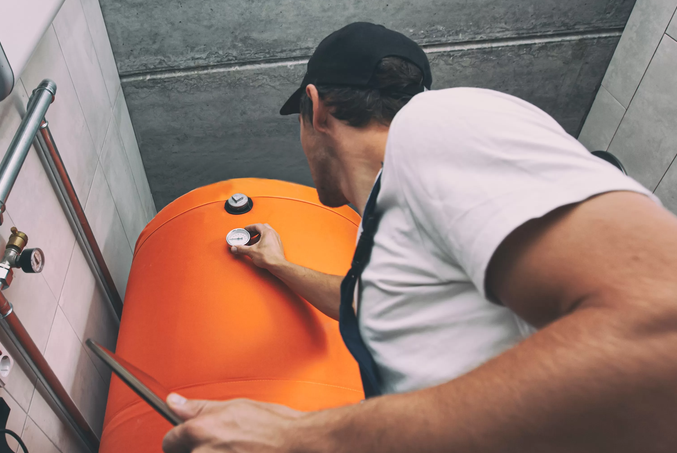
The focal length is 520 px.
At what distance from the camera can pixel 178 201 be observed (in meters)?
1.35

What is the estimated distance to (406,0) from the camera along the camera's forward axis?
1.98 meters

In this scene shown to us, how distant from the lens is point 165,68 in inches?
77.0

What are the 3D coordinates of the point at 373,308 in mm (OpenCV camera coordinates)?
(40, 99, 634)

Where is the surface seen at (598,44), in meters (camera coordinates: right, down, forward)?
(0.98, -0.69, 2.21)

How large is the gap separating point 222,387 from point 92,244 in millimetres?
689

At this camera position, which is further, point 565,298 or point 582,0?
point 582,0

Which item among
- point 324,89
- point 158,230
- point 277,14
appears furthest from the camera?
point 277,14

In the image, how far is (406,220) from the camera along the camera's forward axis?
57 centimetres

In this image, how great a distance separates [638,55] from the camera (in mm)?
2097

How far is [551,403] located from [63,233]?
121 cm

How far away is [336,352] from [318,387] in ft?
0.34

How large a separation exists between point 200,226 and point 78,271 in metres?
0.38

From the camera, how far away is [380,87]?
937 mm

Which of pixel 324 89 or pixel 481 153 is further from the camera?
pixel 324 89

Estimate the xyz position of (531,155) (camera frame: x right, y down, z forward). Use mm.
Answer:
(152, -55, 446)

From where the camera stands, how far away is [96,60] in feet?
5.45

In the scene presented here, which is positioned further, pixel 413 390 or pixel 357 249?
pixel 357 249

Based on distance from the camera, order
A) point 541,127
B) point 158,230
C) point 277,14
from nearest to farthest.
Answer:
point 541,127
point 158,230
point 277,14

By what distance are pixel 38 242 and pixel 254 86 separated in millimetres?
1159

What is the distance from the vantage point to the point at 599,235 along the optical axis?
0.39 m

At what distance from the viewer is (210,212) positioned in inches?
50.0

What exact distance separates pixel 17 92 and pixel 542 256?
3.64 ft
